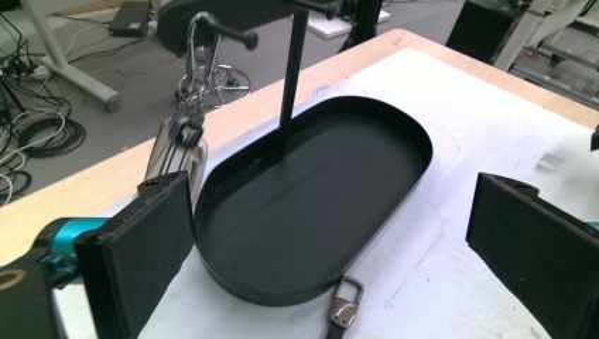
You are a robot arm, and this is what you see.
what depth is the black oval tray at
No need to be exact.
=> approximately 307 mm
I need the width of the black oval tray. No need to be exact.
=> approximately 155 mm
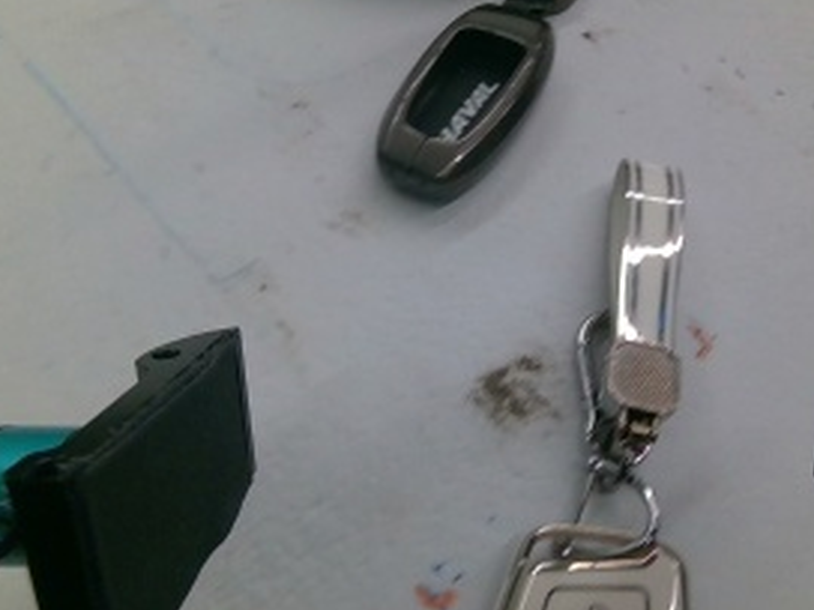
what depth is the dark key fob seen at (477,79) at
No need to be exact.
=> approximately 209 mm
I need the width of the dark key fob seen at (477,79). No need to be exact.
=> approximately 37 mm
